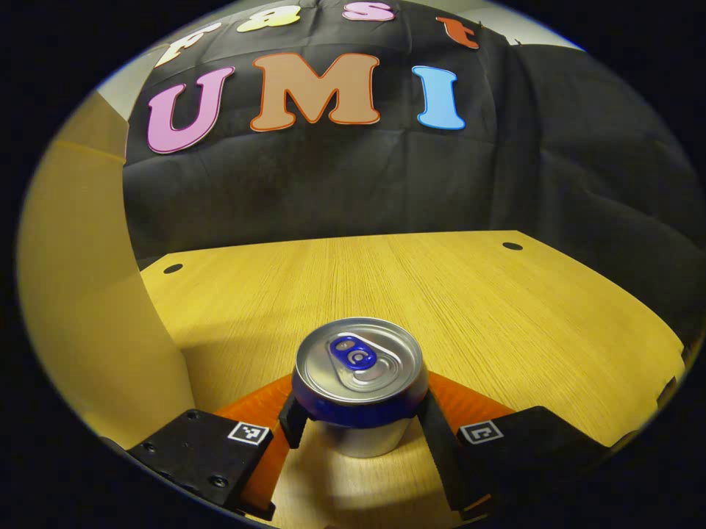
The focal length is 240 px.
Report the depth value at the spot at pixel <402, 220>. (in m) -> It's 0.658 meters away.
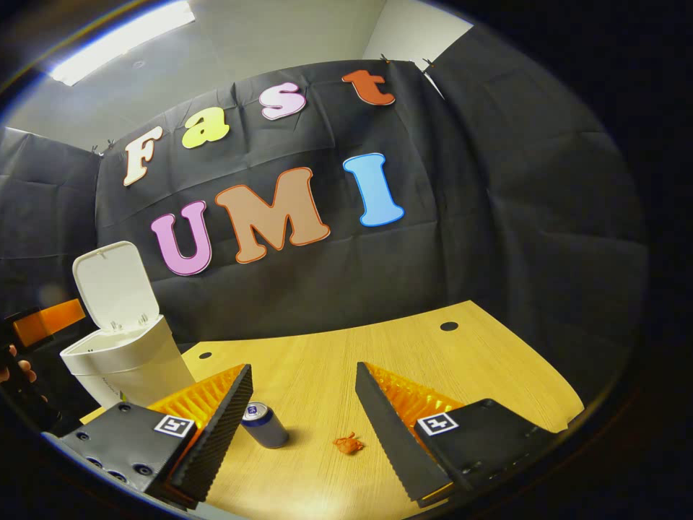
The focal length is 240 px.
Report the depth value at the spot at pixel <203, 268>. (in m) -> It's 0.773 meters away.
